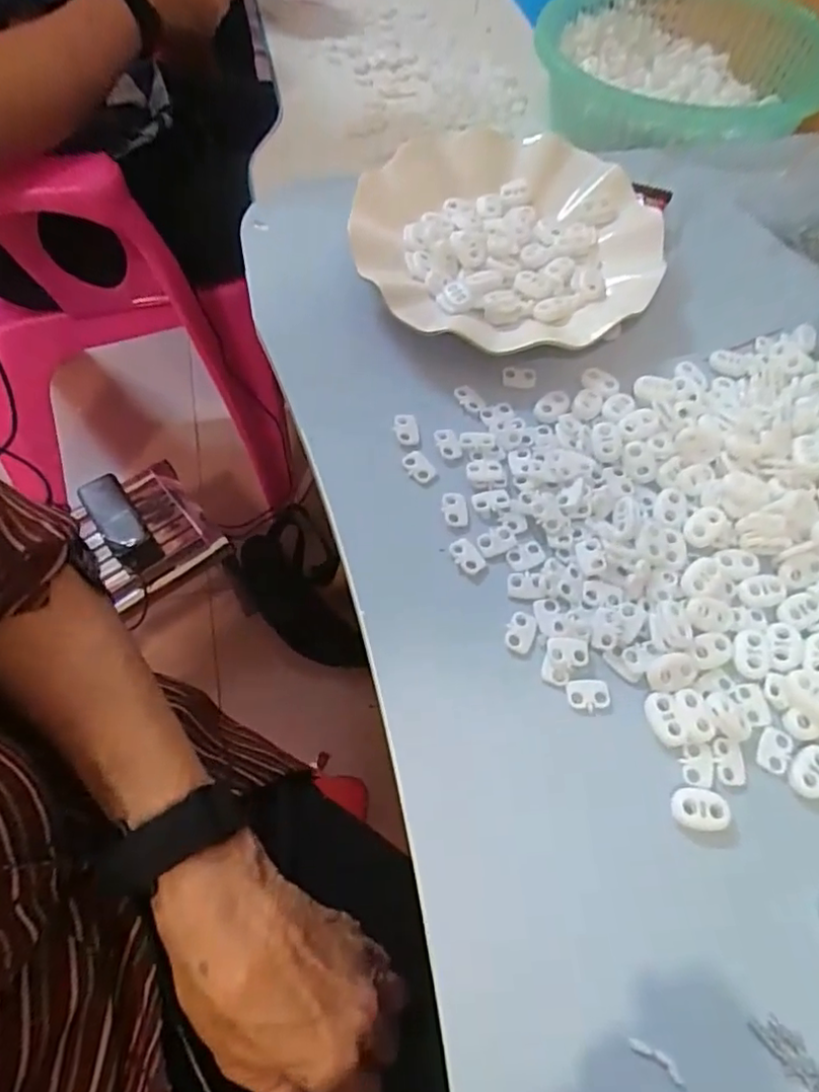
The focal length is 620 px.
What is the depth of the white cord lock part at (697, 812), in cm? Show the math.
Endpoints: (671, 809), (730, 809)
Real span ≈ 2.3 cm
Span in the image = 730 − 671 = 59 px
Distance from the camera = focal length × real span ÷ span in the image = 620 × 2.3 ÷ 59 = 24.2 cm
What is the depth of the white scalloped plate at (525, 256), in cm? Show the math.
Endpoints: (350, 242), (664, 242)
Real span ≈ 19.1 cm
Span in the image = 664 − 350 = 314 px
Distance from the camera = focal length × real span ÷ span in the image = 620 × 19.1 ÷ 314 = 37.7 cm
